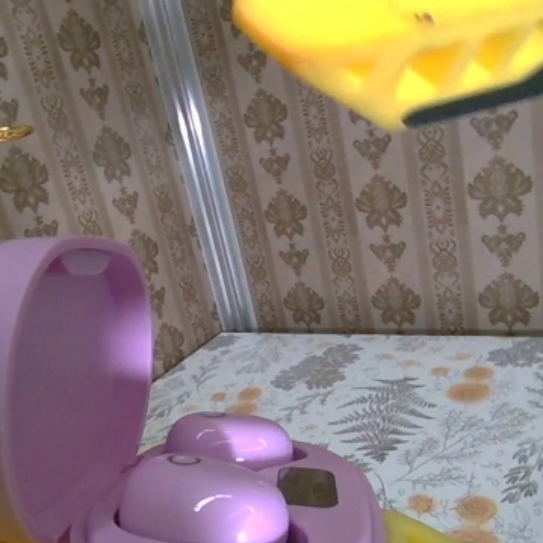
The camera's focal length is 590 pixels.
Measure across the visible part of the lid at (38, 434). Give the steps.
Physical span ≈ 3.4 cm
Edges: (27, 541), (59, 238)
Span in the image = √((59 − 27)² + (541 − 238)²) = 305 px
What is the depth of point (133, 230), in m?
0.79
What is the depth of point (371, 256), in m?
0.79
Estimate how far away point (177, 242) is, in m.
0.86
